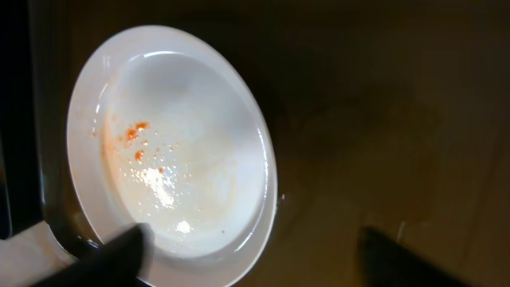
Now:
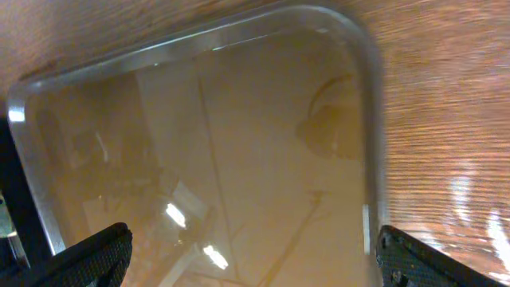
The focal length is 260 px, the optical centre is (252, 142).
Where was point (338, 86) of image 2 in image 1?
out of view
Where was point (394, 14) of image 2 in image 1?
out of view
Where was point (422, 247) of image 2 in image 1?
on the gripper
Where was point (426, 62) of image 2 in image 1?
out of view
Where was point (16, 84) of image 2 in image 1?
out of view
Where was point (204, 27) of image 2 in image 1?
out of view
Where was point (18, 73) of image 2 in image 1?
out of view
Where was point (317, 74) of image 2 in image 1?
out of view
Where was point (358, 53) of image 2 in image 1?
out of view
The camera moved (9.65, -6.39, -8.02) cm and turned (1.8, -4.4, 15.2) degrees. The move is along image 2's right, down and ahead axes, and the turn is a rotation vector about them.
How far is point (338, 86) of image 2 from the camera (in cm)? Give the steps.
In image 1: out of view, so can't triangulate
Depth by eye ≈ 15.9 cm
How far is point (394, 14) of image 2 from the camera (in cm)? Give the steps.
In image 1: out of view, so can't triangulate
Depth by eye ≈ 13.8 cm
